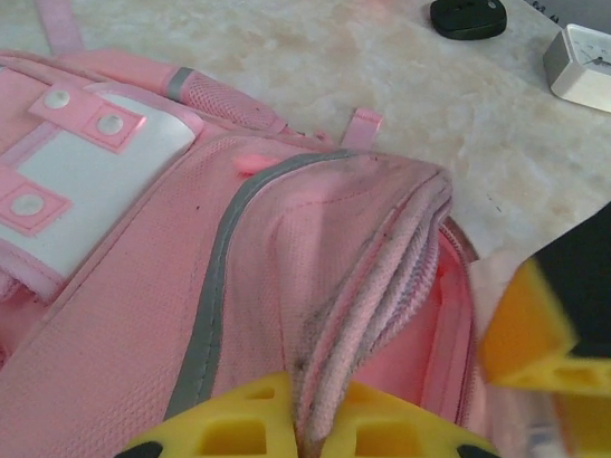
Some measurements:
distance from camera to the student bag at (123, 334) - 188 mm
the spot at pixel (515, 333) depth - 138 mm
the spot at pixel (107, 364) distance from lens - 181 mm
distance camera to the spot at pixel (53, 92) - 237 mm
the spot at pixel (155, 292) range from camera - 199 mm
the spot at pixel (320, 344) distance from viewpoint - 76 mm
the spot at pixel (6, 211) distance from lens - 202 mm
